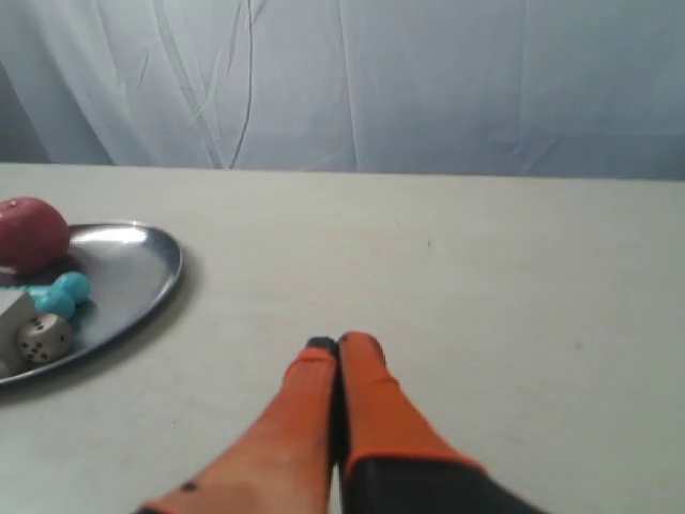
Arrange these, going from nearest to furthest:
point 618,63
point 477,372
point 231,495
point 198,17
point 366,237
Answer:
point 231,495
point 477,372
point 366,237
point 618,63
point 198,17

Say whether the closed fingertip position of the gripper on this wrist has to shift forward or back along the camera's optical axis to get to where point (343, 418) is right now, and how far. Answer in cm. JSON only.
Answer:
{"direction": "back", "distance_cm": 2.1}

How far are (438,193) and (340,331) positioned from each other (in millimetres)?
281

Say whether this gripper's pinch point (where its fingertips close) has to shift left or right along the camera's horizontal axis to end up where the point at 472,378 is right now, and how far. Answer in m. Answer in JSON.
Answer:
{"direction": "right", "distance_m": 0.094}

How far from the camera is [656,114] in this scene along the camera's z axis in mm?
699

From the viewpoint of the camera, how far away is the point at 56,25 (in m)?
0.934

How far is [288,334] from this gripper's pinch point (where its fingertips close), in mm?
325

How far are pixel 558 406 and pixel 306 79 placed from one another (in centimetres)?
63.8

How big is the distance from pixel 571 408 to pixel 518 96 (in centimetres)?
51.3

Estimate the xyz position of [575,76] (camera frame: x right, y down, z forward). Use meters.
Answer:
(0.311, -0.210, 0.707)

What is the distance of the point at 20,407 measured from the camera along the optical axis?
1.287 ft

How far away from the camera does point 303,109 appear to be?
2.848 feet

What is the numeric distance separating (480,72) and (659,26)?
0.218m

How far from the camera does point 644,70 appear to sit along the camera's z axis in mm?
678

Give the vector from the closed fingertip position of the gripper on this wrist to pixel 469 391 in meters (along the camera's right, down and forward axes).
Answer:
(0.089, 0.076, 0.245)

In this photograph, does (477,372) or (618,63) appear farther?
(618,63)

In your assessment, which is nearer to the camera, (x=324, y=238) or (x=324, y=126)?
(x=324, y=238)

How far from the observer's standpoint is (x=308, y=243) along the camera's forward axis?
1.876 feet

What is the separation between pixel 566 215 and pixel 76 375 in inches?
19.47

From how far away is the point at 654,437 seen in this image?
1.050ft

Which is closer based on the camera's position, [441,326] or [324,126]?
[441,326]

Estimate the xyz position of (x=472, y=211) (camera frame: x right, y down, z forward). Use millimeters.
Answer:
(150, -26, 603)

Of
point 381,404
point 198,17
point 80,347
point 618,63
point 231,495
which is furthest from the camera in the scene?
point 198,17

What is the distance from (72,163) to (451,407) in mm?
1005

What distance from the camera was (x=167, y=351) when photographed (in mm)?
435

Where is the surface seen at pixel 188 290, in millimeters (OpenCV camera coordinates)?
(-147, 54, 511)

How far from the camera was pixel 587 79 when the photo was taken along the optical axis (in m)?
0.705
